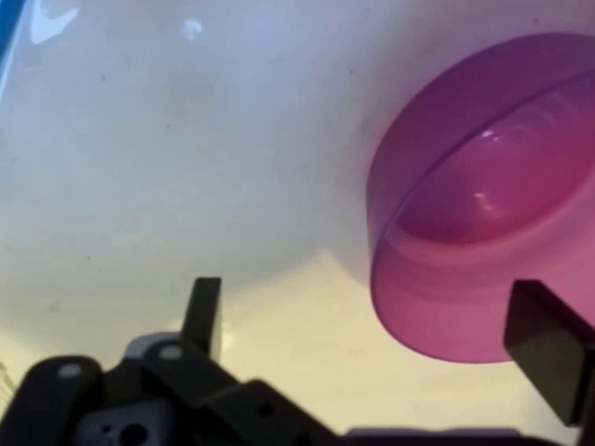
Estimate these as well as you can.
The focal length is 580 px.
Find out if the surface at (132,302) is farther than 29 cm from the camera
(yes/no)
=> No.
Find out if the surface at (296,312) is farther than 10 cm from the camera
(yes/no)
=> Yes.
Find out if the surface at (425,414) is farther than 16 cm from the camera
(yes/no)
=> Yes.
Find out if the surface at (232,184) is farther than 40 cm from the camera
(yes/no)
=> No.
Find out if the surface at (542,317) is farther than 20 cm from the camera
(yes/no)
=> No.
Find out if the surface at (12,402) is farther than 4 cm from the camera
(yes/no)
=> Yes.
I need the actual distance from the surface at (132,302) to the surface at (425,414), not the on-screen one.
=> 18.5 cm.
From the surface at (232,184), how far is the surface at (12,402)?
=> 10.8 cm.
